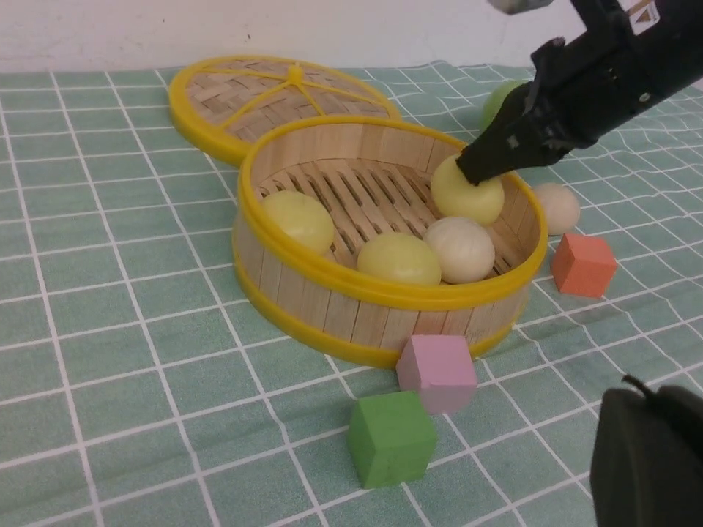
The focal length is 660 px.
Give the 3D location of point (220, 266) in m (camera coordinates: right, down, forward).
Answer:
(-0.090, 0.002, 0.462)

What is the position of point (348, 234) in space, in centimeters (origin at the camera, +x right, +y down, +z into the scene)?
(-0.2, -2.1, 47.5)

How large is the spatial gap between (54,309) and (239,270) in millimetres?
111

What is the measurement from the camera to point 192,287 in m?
0.440

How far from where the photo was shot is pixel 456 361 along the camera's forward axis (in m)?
0.380

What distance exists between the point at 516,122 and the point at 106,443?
1.010ft

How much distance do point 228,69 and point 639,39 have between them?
0.399 m

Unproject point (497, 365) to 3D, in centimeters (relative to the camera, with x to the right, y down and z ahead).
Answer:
(9.6, 6.7, 42.9)

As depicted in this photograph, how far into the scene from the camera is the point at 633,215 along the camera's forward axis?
0.628 metres

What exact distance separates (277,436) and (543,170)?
433 mm

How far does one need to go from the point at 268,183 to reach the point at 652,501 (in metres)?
0.432

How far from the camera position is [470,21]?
32.55 inches

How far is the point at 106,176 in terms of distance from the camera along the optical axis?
0.521 m

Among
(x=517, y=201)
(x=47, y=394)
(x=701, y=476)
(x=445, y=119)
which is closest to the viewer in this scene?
(x=701, y=476)

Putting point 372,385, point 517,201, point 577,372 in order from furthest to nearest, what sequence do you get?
point 517,201, point 577,372, point 372,385

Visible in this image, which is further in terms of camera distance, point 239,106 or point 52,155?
point 239,106

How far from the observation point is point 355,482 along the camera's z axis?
34.4 cm

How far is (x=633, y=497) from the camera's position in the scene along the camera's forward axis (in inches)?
3.54

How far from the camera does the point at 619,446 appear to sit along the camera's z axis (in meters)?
0.100

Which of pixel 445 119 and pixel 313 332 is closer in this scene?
pixel 313 332

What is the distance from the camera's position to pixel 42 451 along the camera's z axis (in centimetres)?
33.0

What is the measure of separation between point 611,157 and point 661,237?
0.157 meters

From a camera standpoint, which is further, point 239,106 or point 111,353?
point 239,106
